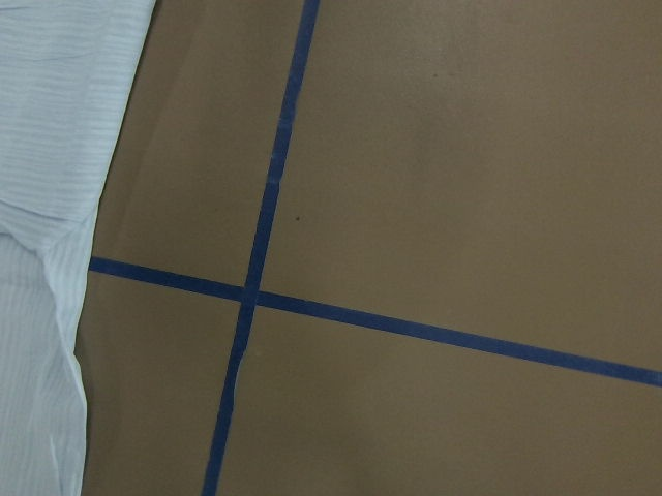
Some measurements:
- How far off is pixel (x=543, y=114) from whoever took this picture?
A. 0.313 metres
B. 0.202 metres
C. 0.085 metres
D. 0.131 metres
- A
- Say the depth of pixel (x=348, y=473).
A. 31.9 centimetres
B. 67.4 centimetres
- A
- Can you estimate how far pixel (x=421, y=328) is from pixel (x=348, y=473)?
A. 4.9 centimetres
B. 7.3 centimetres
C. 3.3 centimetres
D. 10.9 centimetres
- D
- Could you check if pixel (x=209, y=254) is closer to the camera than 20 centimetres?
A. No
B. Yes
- A
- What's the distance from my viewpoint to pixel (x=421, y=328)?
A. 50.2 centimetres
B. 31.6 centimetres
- B
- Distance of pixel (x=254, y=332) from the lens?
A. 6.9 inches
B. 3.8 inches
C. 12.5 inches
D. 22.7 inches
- C
